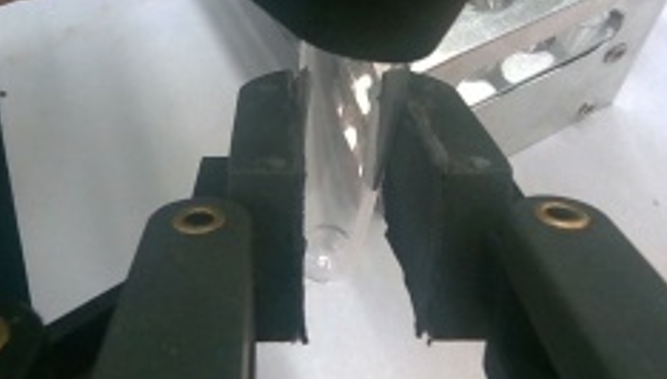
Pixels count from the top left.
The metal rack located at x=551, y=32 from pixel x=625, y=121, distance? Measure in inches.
~3.1 in.

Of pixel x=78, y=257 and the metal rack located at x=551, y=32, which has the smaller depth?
The metal rack located at x=551, y=32.

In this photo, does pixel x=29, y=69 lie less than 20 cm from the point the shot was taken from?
No.

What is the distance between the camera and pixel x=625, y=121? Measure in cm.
~23.9 cm.

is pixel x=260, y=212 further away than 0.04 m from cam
Yes.

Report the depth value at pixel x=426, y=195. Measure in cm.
~8.4 cm.

